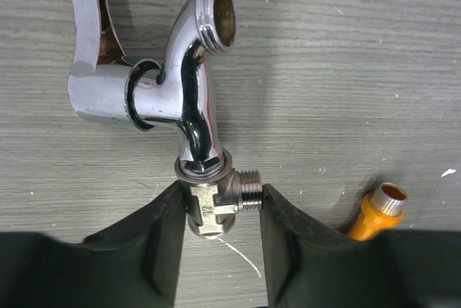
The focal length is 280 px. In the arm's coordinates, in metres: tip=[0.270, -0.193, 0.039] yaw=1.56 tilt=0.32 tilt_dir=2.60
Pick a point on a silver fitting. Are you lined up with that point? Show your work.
Silver fitting: pixel (226, 194)
Spot straight below the gripper: (220, 188)
Offset right in the picture ~ 0.000 m
Offset up in the picture ~ 0.015 m, ignoring height (the point only appears below the landing spot because of the viewpoint)
Picture right, in the arm's axes = (cos(yaw), sin(yaw)) = (cos(1.56), sin(1.56)) = (0.011, 1.000)
Picture up, in the arm's axes = (-sin(yaw), cos(yaw)) = (-1.000, 0.011)
Move = offset right * picture right + offset up * picture up = 0.000 * (0.011, 1.000) + 0.015 * (-1.000, 0.011) = (-0.015, 0.000) m
New position = tip + move = (0.270, -0.193) + (-0.015, 0.000) = (0.255, -0.193) m
Length of the move = sqrt((-0.015)**2 + 0.000**2) = 0.015 m
Lined up (within 0.02 m)? 0.015 < 0.02, so yes
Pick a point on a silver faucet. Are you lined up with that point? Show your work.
Silver faucet: pixel (137, 93)
Spot straight below the gripper: (220, 188)
Offset right in the picture ~ -0.032 m
Offset up in the picture ~ 0.061 m
Picture right, in the arm's axes = (cos(yaw), sin(yaw)) = (cos(1.56), sin(1.56)) = (0.011, 1.000)
Picture up, in the arm's axes = (-sin(yaw), cos(yaw)) = (-1.000, 0.011)
Move = offset right * picture right + offset up * picture up = -0.032 * (0.011, 1.000) + 0.061 * (-1.000, 0.011) = (-0.061, -0.031) m
New position = tip + move = (0.270, -0.193) + (-0.061, -0.031) = (0.209, -0.224) m
Length of the move = sqrt((-0.061)**2 + (-0.031)**2) = 0.068 m
Lined up (within 0.02 m)? 0.068 >= 0.02, so no
